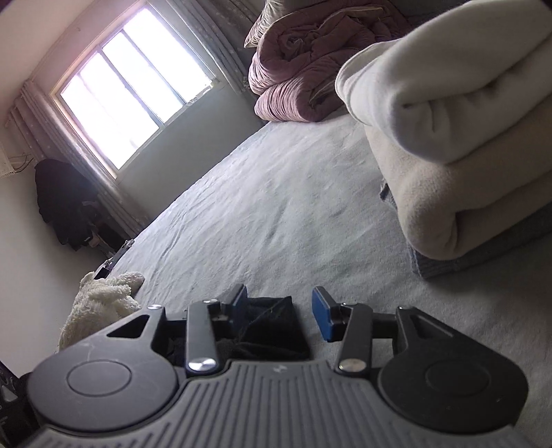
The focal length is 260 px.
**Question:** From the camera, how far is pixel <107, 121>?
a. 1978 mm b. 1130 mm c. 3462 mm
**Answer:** a

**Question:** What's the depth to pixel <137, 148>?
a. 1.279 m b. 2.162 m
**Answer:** b

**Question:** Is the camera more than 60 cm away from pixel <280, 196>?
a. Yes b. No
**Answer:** b

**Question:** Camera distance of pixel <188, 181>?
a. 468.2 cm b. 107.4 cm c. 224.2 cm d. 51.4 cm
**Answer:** c

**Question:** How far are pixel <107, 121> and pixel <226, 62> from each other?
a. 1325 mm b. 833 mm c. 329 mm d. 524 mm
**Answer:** a

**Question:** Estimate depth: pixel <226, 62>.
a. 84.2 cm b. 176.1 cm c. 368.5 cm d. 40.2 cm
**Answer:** b

